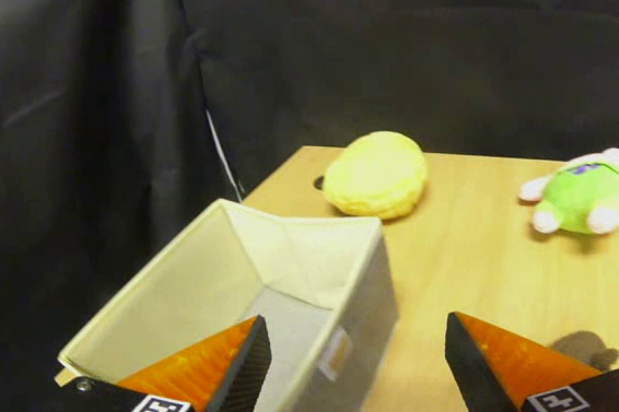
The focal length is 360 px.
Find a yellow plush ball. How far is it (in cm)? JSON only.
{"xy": [375, 173], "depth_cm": 49.0}
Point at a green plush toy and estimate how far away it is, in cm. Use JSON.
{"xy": [588, 195], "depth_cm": 35.5}
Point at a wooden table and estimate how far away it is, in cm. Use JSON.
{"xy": [498, 280], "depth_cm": 38.6}
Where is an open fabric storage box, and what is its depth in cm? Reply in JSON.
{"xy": [299, 290], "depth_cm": 37.7}
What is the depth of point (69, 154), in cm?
59.4
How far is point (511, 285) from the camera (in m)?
0.373
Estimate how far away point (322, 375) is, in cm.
18.8
